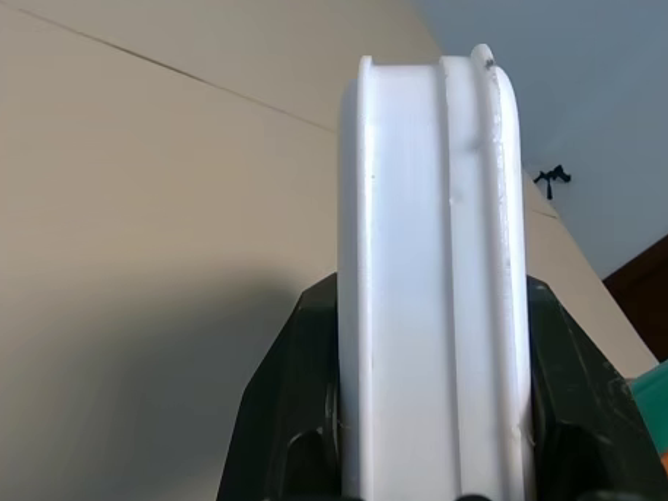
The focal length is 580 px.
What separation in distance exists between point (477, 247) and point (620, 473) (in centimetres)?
3.6

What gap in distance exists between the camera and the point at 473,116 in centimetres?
9.1

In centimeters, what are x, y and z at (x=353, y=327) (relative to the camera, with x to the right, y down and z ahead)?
(0.3, 1.2, 8.7)

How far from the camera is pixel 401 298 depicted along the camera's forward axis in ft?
0.283

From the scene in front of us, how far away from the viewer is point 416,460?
8.2cm

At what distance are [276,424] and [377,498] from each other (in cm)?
1.8

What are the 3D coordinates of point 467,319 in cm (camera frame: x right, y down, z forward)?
(2.0, 1.0, 8.4)

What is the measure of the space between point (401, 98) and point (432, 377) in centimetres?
4.5

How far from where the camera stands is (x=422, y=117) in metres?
0.092

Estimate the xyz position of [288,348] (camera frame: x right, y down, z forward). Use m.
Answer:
(-0.007, 0.016, 0.095)

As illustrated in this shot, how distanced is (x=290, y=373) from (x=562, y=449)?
4.1cm

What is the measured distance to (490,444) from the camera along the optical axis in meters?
0.080

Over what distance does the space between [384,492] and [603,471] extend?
3.1cm

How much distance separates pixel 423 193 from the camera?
9.0 centimetres

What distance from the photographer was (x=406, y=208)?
0.089 meters

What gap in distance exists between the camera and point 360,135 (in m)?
0.092

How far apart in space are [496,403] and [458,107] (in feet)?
0.153

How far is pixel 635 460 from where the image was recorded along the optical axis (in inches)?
2.65
